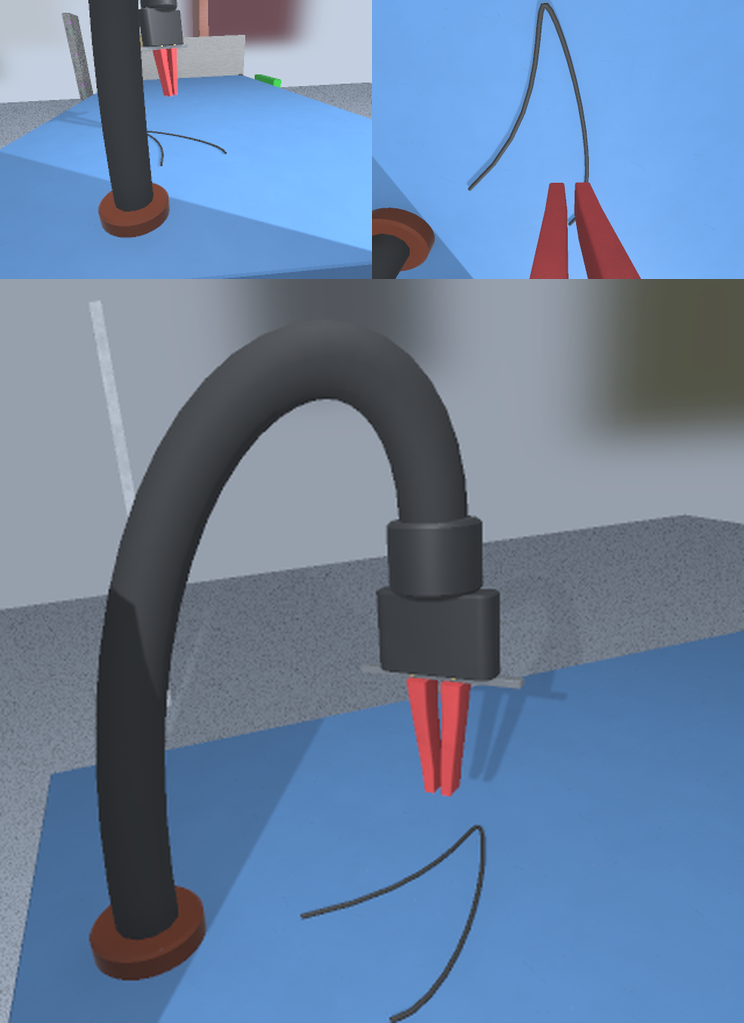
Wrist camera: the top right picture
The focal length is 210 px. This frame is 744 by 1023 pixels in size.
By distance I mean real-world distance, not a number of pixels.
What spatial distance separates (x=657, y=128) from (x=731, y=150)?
93 millimetres

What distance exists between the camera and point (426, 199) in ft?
0.814

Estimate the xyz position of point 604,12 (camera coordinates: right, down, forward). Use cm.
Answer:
(3.8, -10.5, 17.6)

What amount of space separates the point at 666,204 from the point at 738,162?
0.302 feet

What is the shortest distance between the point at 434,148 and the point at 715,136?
0.977ft

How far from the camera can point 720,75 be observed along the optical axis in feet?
0.676

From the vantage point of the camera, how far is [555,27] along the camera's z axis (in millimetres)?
175

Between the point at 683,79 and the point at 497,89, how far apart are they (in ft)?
0.576

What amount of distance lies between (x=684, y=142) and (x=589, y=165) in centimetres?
10.4

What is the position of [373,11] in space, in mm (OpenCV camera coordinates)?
(-146, -102, 163)

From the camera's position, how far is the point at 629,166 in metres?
0.246

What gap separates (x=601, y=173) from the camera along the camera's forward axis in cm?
24.8

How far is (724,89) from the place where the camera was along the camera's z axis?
0.212 meters

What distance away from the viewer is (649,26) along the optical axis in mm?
183

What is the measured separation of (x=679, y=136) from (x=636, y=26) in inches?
4.80

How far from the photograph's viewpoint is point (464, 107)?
0.665 feet

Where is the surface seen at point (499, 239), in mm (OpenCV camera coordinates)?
(-77, 132, 284)

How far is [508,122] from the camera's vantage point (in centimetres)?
21.2
